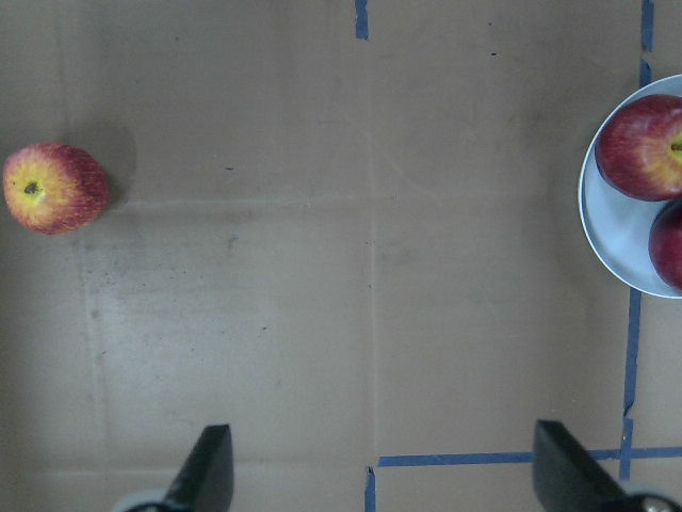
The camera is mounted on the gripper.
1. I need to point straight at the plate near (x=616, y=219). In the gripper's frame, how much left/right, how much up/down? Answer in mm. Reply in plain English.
To line the gripper up with the plate near (x=616, y=219) in its own frame, it should move 216 mm to the right and 63 mm up.
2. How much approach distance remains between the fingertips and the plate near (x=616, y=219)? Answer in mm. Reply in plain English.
The along-axis distance from the fingertips to the plate near (x=616, y=219) works out to 266 mm.
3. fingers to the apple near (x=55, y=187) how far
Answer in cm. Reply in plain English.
The apple near (x=55, y=187) sits 31.6 cm from the gripper's fingertips.
